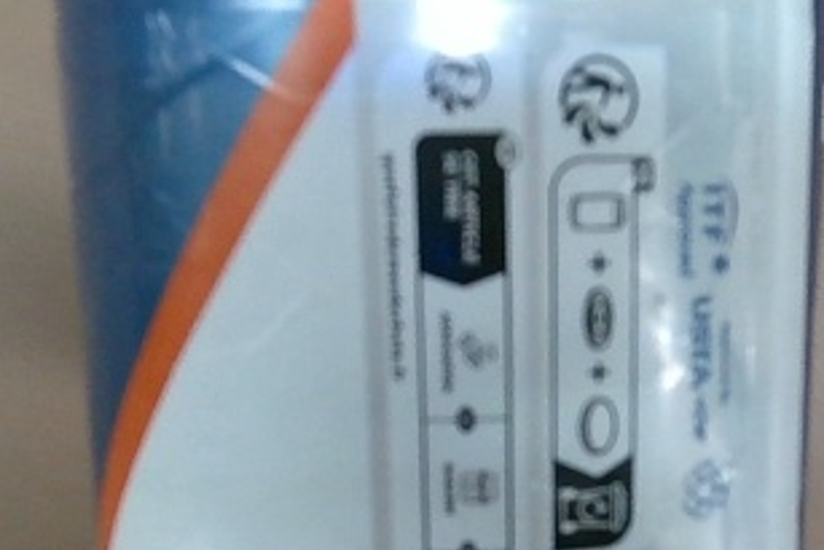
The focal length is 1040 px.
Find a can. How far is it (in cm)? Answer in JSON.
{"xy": [446, 60], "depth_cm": 8.0}
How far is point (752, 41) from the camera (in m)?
0.087
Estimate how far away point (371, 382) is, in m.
0.084
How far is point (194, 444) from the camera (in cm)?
8.6
